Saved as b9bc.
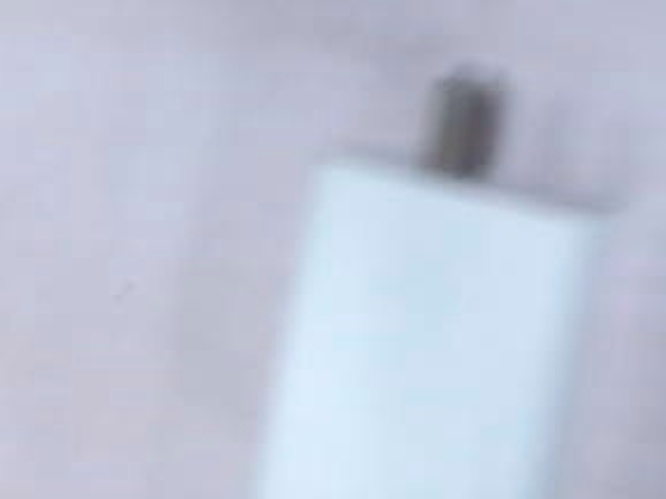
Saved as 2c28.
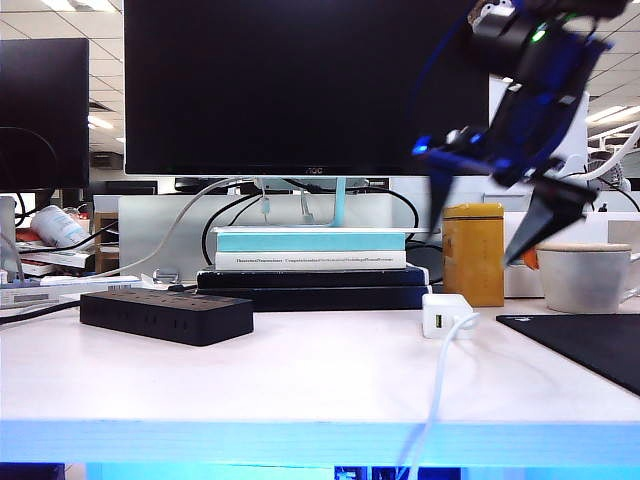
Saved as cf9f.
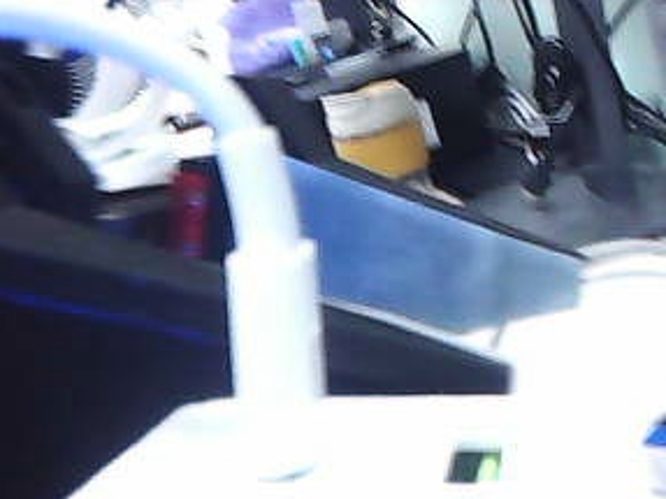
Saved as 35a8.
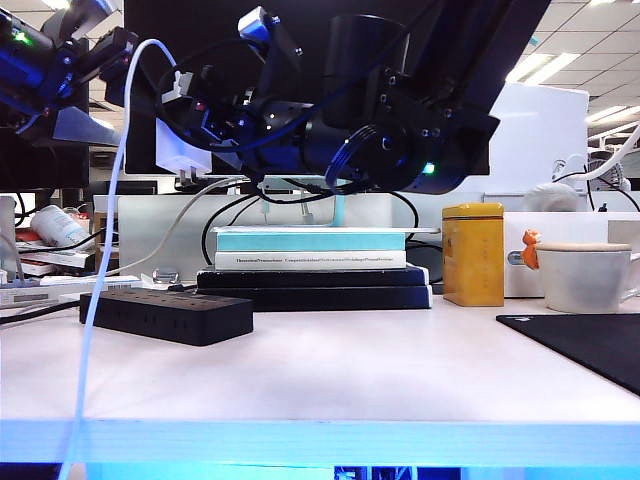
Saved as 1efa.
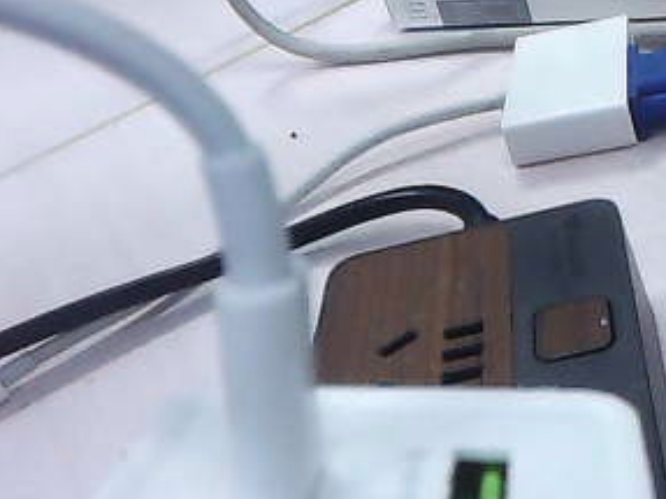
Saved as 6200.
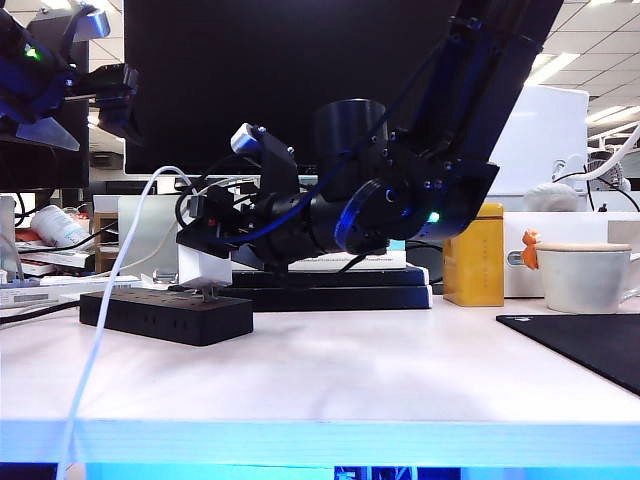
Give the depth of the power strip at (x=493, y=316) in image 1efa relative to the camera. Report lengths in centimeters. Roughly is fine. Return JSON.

{"result_cm": 22}

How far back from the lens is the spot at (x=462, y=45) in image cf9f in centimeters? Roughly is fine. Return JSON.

{"result_cm": 127}

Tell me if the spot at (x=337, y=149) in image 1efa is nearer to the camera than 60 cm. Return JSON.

{"result": true}

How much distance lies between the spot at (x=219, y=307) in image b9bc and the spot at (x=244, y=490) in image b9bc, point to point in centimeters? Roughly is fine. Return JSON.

{"result_cm": 3}

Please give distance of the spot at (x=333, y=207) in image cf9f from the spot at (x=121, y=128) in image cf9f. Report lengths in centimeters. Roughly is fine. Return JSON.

{"result_cm": 147}

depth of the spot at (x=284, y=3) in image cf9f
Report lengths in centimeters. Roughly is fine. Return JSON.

{"result_cm": 139}

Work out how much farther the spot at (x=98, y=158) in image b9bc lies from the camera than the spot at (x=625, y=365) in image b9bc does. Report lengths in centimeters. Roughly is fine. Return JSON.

{"result_cm": 4}

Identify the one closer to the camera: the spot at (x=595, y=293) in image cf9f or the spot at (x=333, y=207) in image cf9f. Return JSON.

{"result": "spot at (x=333, y=207) in image cf9f"}

